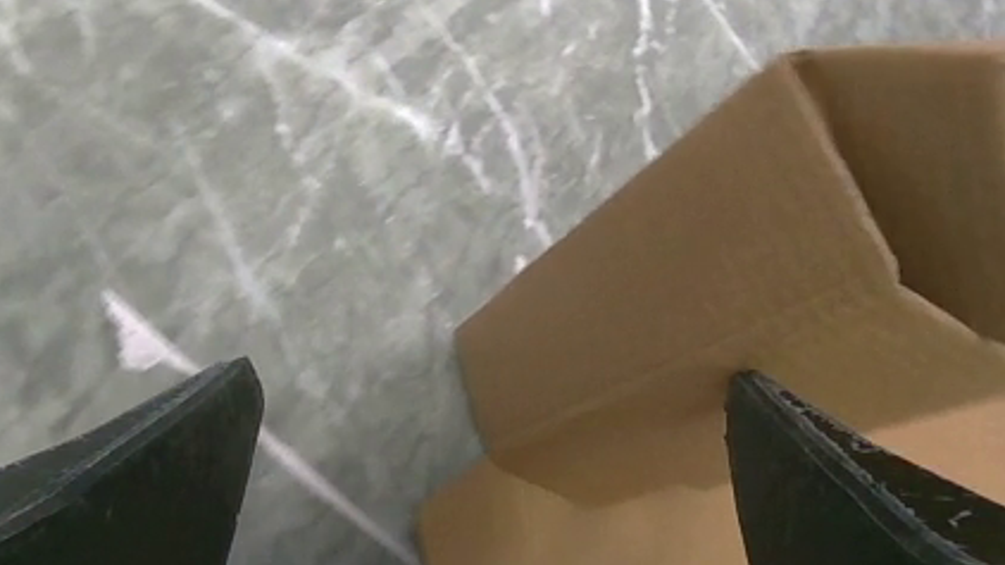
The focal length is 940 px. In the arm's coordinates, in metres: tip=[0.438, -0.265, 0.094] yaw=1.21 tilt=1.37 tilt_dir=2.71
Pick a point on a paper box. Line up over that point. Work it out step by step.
Paper box: pixel (720, 301)
Where the gripper would land: (387, 499)
Offset right in the image ≈ 0.027 m
Offset up in the image ≈ 0.009 m
Image right, in the arm's axes = (cos(yaw), sin(yaw)) = (cos(1.21), sin(1.21)) = (0.353, 0.936)
Image up, in the arm's axes = (-sin(yaw), cos(yaw)) = (-0.936, 0.353)
Move = offset right × image right + offset up × image up = 0.027 × (0.353, 0.936) + 0.009 × (-0.936, 0.353) = (0.001, 0.028) m
Goal = tip + move = (0.438, -0.265) + (0.001, 0.028) = (0.439, -0.237) m
Distance to move = √(0.001² + 0.028²) = 0.028 m
Lined up before the move (within 0.02 m)? 0.028 ≥ 0.02, so no
